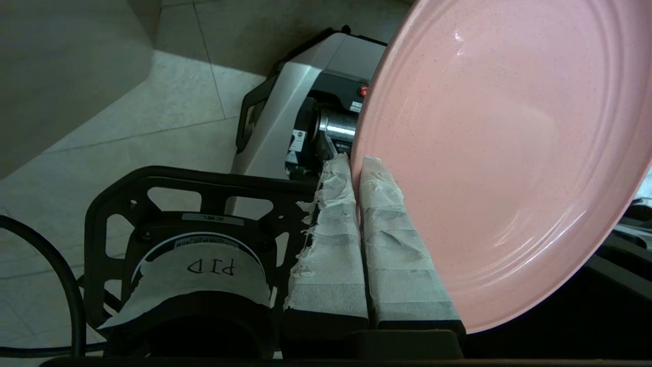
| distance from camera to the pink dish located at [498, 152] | 19.1cm |
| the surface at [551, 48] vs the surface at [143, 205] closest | the surface at [551, 48] |
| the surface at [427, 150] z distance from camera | 17.3cm |
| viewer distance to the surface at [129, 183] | 23.7cm |
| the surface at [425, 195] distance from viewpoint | 18.2cm |
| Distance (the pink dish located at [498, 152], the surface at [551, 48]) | 6.0cm |
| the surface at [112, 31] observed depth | 56.2cm |
